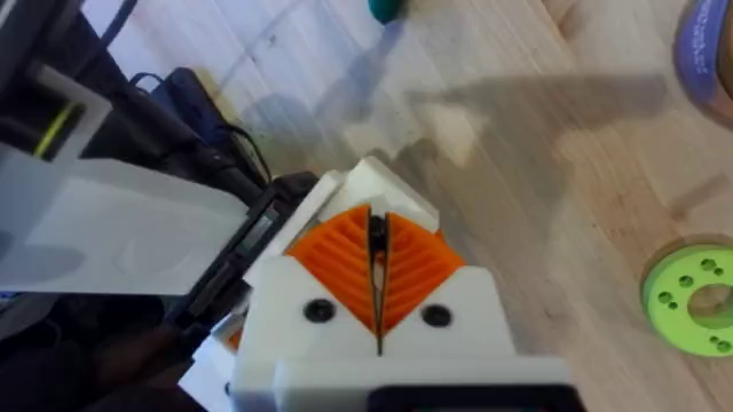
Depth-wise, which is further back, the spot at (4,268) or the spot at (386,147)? The spot at (386,147).
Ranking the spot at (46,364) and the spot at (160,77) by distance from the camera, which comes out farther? The spot at (46,364).
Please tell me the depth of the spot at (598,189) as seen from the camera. Around 34.0 centimeters.
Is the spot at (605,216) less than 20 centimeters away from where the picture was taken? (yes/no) No.
